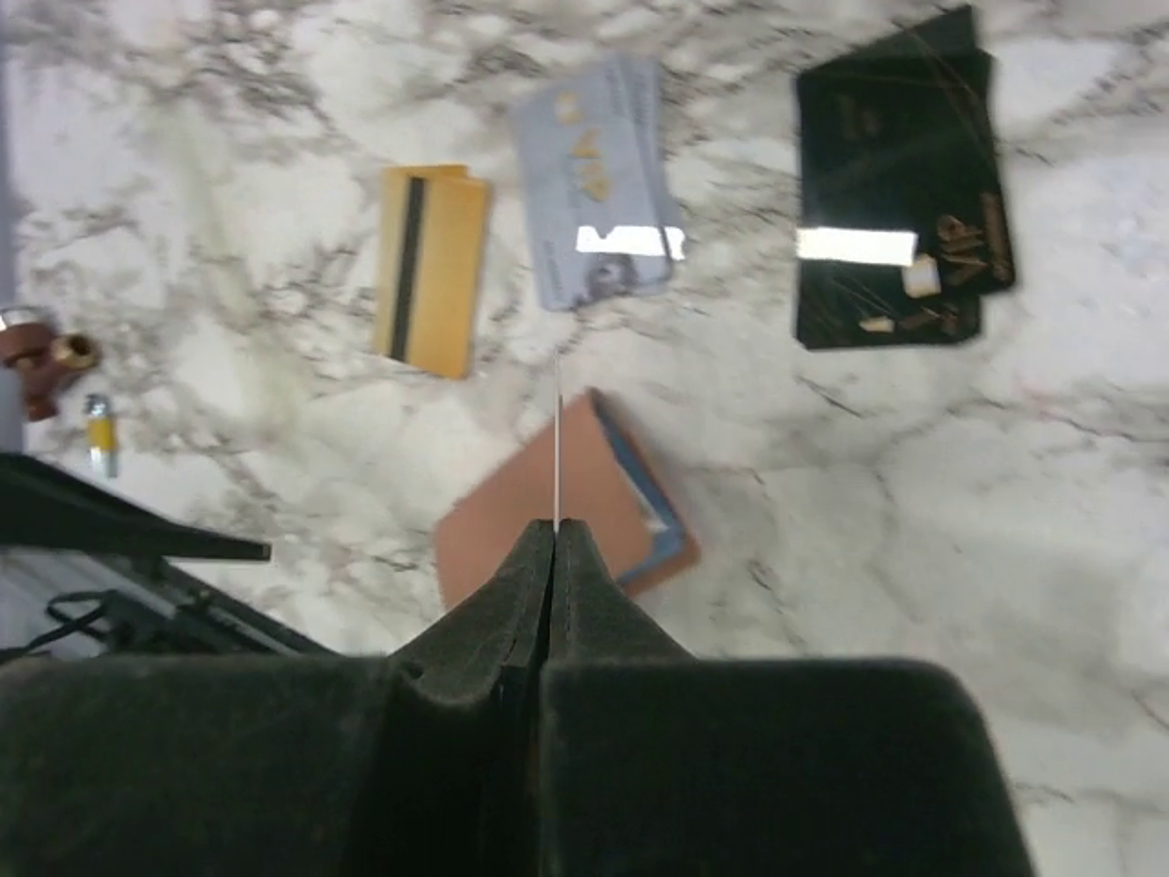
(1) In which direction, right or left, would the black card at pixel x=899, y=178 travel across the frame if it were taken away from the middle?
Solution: Right
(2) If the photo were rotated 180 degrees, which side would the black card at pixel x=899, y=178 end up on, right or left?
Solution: Left
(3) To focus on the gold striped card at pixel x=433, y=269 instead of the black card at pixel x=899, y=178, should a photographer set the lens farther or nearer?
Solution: Farther
